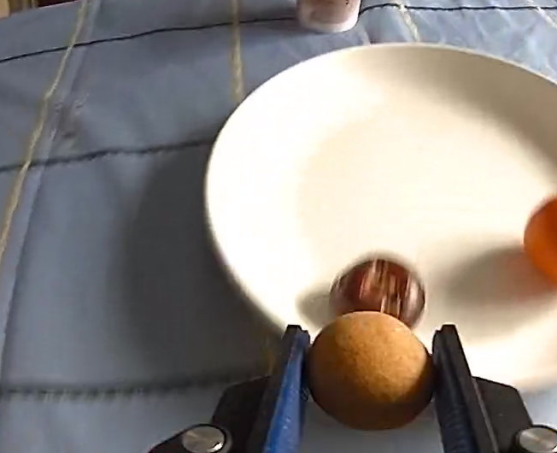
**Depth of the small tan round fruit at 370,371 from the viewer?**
4.3 in

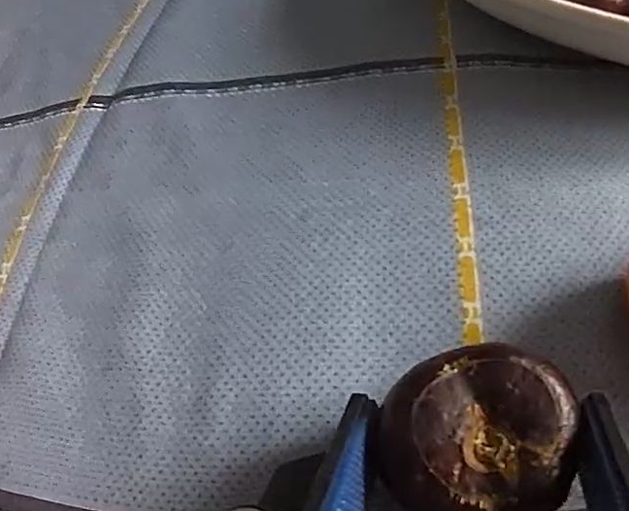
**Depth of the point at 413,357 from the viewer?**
5.7 in

